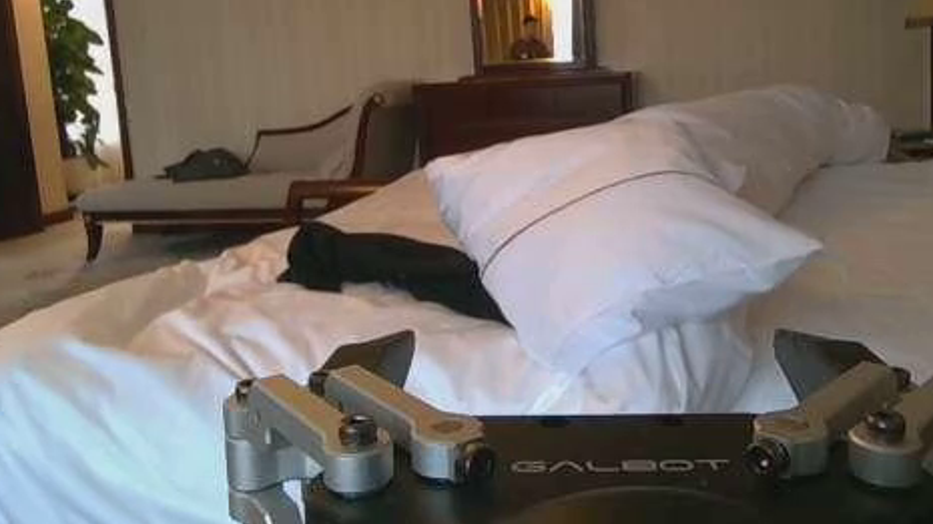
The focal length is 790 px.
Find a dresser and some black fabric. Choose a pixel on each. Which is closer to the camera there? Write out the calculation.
Dresser: at (472, 113), depth ≈ 396.9 cm
Black fabric: at (217, 163), depth ≈ 441.1 cm
Compare the depths: 396.9 < 441.1
Closer to the camera: dresser
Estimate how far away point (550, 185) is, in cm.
97.5
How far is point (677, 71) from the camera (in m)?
4.169
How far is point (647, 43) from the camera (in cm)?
417.9
